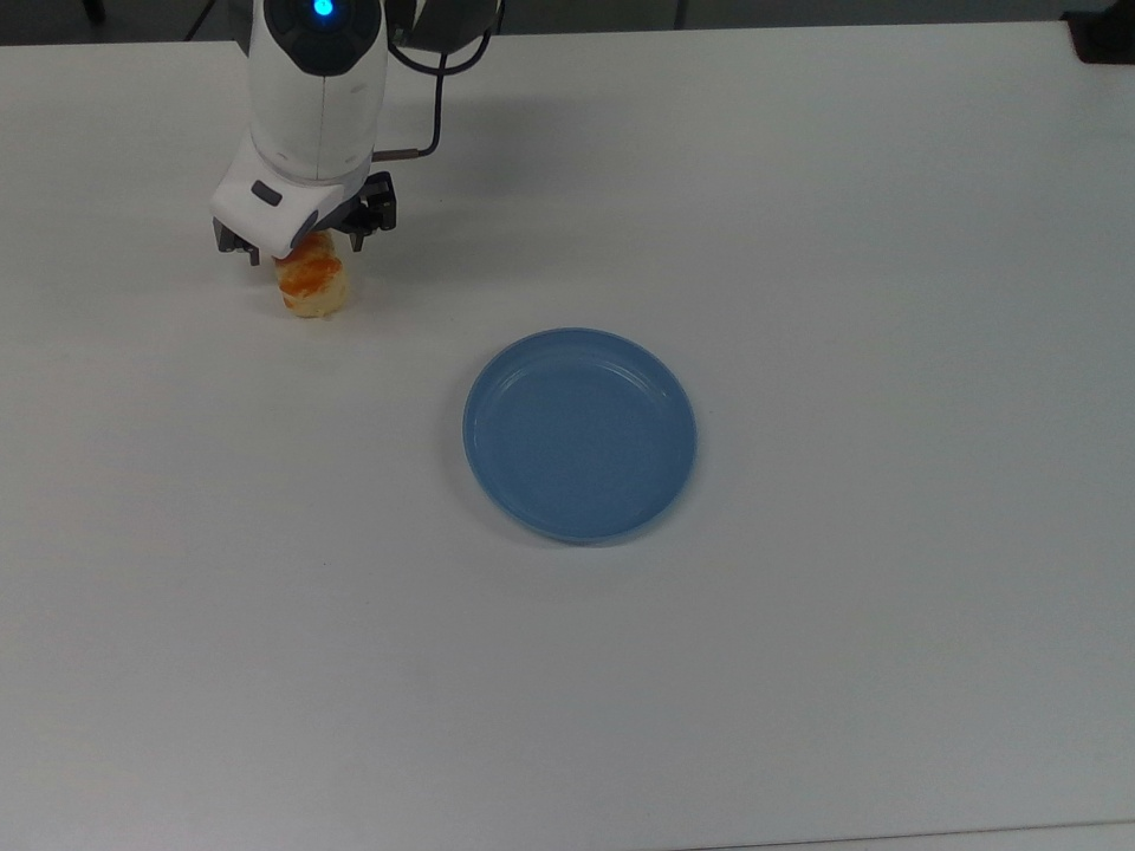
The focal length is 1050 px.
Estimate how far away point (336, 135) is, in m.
0.670
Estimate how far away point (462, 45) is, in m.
0.723
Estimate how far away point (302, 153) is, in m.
0.699
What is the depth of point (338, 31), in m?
0.616
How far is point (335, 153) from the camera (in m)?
0.697
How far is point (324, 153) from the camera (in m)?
0.693
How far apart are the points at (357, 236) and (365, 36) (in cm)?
31.3
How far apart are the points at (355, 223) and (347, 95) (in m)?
0.257
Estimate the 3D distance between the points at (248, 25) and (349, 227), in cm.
23.4
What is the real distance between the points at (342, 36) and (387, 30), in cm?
2.9
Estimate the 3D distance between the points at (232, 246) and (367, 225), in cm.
11.6
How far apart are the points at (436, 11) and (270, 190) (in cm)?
16.6
